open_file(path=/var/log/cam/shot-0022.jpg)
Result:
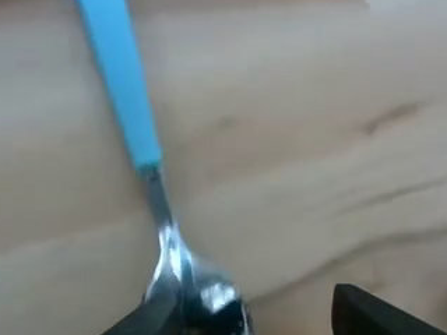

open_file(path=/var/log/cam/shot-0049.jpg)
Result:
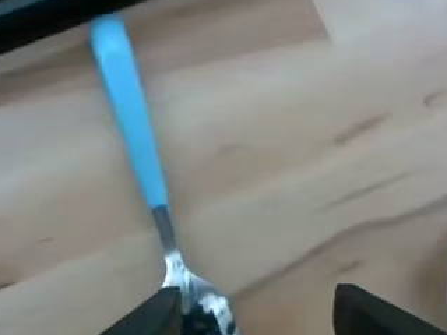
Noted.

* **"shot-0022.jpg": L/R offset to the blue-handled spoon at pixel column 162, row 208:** Left 1 inch.
